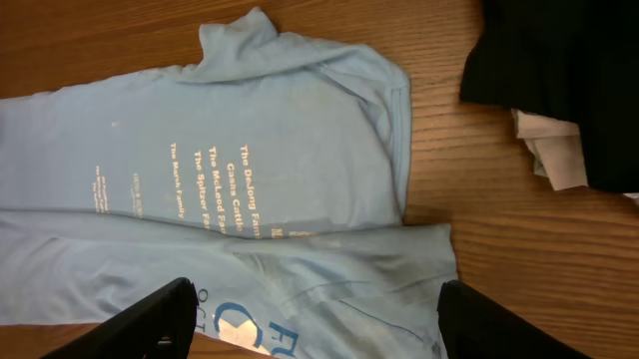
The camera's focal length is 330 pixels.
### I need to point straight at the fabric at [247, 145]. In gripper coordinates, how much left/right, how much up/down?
left 7.6 cm / down 4.1 cm

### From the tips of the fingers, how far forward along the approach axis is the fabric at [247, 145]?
25.8 cm

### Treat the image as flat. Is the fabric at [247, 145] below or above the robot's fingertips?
above

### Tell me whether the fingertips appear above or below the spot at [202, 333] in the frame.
above

